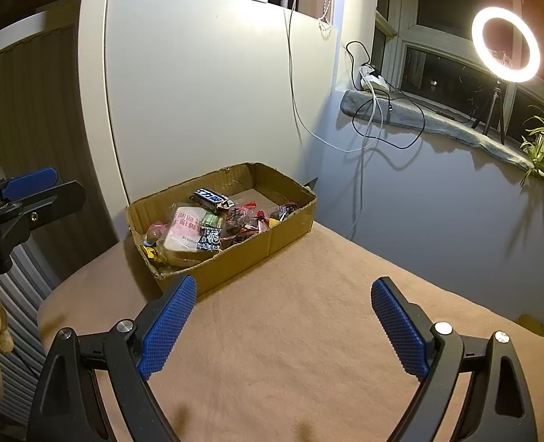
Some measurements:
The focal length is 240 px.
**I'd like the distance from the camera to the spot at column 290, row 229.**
31.8 centimeters

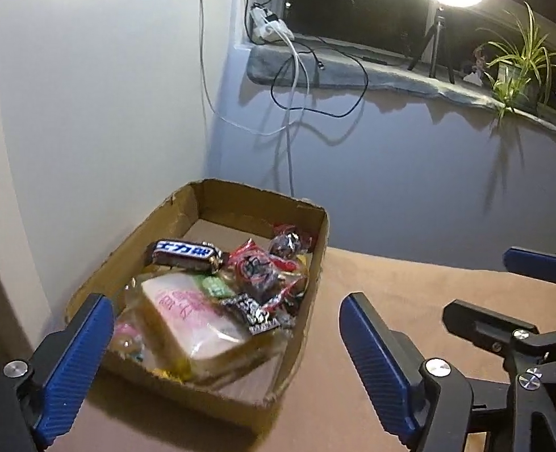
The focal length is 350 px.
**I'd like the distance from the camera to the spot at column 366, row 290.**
37.2 centimeters

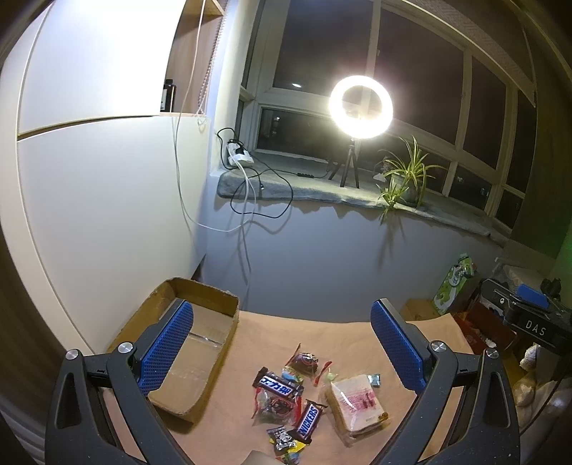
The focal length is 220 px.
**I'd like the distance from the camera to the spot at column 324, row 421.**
24.9 centimeters

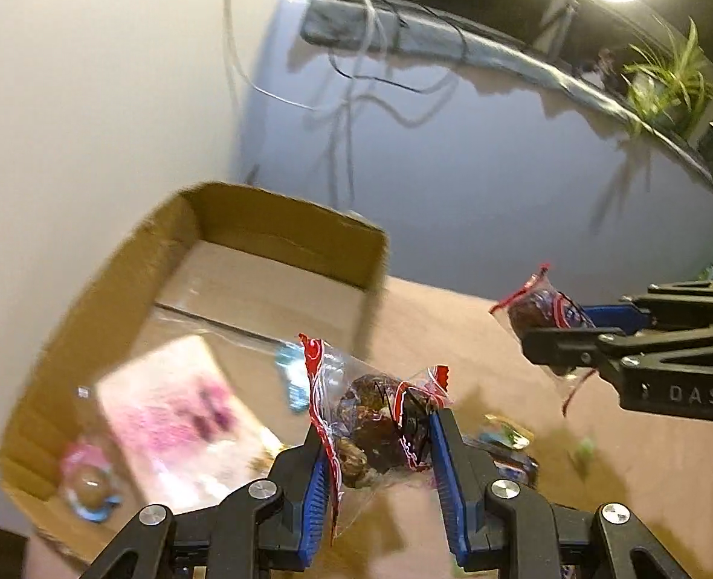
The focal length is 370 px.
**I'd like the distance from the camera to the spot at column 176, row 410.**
16.4 centimeters

